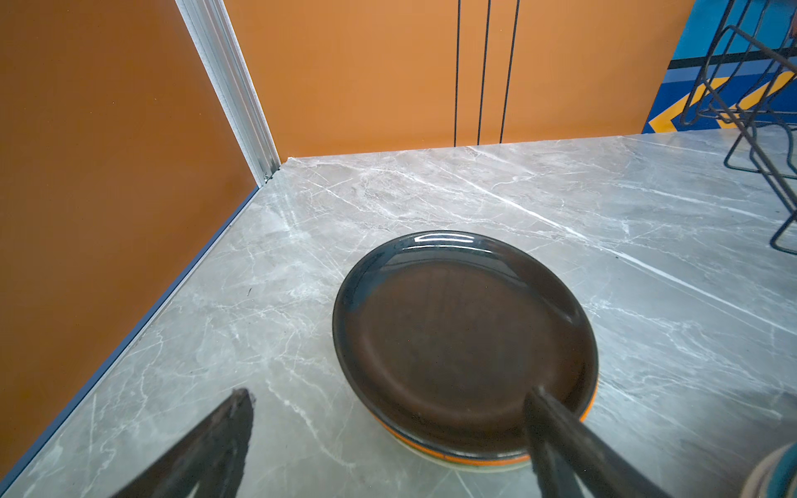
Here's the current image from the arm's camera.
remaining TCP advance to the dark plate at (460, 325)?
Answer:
0.076m.
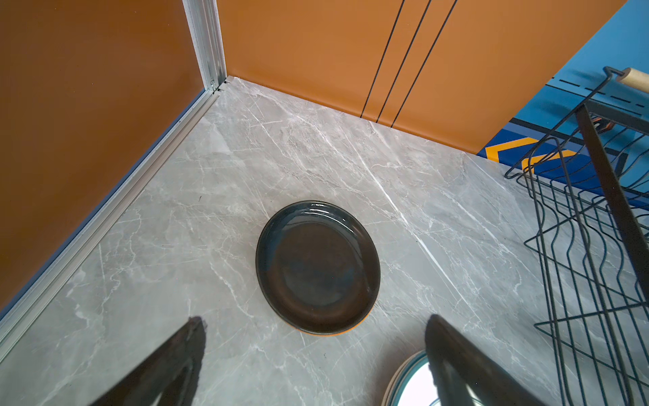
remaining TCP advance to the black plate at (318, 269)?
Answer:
0.149m.
